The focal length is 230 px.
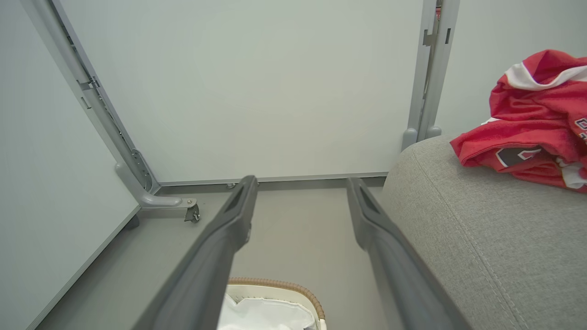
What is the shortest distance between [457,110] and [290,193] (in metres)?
0.611

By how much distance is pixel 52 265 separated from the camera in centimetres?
53.1

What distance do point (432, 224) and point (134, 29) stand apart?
2.854 ft

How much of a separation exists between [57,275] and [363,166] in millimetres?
941

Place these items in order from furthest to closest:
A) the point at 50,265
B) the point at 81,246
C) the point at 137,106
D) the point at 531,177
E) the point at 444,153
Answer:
1. the point at 137,106
2. the point at 81,246
3. the point at 50,265
4. the point at 444,153
5. the point at 531,177

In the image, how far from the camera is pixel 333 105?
0.674 m

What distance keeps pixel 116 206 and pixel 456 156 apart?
94.1cm

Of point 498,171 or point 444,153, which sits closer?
point 498,171

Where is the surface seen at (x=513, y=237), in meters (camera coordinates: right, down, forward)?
(0.229, 0.058, 0.222)

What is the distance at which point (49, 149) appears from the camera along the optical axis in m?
0.542

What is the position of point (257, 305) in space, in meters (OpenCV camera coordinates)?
(-0.075, 0.254, 0.456)

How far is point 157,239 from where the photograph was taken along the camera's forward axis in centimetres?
78.7

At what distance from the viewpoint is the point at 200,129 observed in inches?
30.58

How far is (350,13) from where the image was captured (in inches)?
21.29

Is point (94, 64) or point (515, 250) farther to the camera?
point (94, 64)

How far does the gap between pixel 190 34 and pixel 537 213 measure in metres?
0.807

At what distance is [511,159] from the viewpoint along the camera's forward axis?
0.255 meters

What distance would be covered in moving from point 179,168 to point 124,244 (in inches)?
13.20

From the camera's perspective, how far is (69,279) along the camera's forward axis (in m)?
0.568

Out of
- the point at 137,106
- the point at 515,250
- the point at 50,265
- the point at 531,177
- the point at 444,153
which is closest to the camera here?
the point at 515,250

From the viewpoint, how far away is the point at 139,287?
63.6 centimetres

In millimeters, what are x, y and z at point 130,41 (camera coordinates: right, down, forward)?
(-484, -413, 632)

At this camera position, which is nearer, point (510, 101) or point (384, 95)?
point (510, 101)
